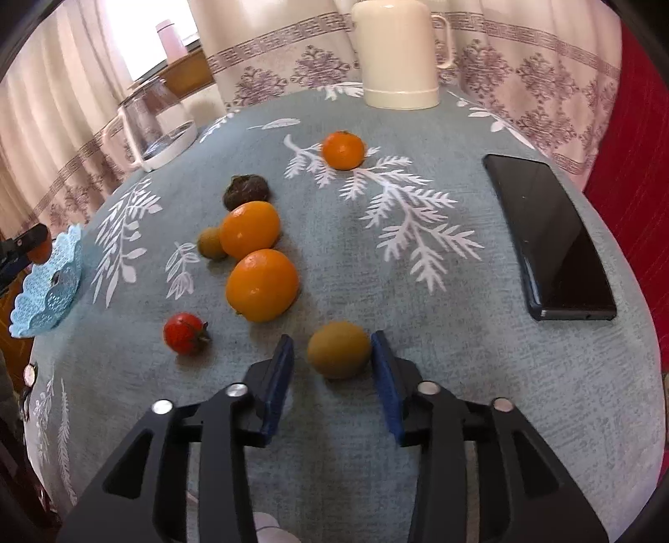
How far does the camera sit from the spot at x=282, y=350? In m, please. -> Approximately 0.103 metres.
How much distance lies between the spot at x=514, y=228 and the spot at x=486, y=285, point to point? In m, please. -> Approximately 0.053 metres.
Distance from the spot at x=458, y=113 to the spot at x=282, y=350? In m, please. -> Approximately 0.355 metres.
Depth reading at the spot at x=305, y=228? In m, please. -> Approximately 0.183 metres.
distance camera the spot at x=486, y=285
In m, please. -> Approximately 0.126 metres.
